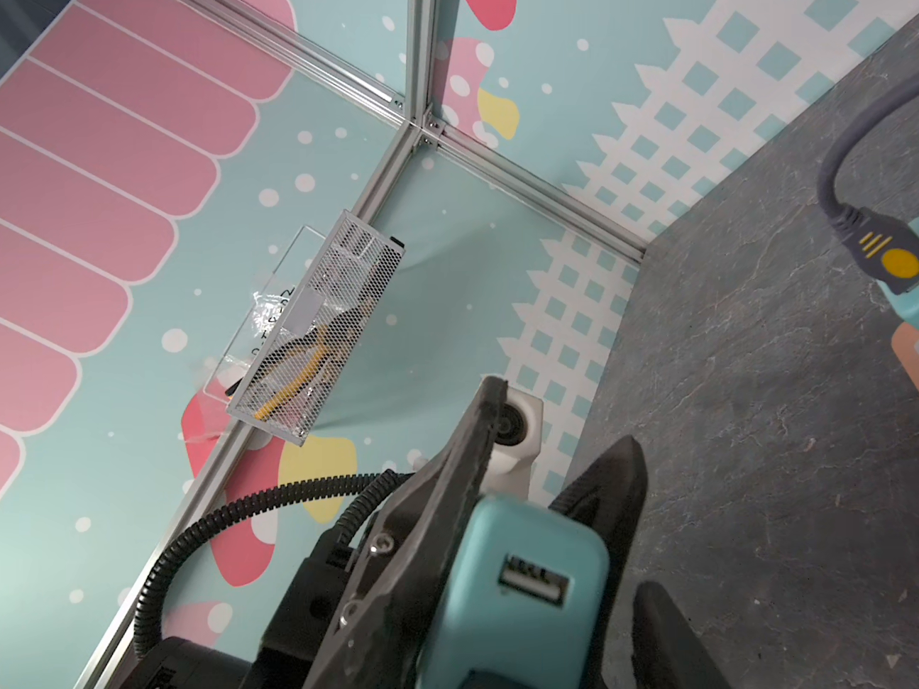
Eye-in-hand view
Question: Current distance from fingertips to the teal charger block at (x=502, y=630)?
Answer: 0.018 m.

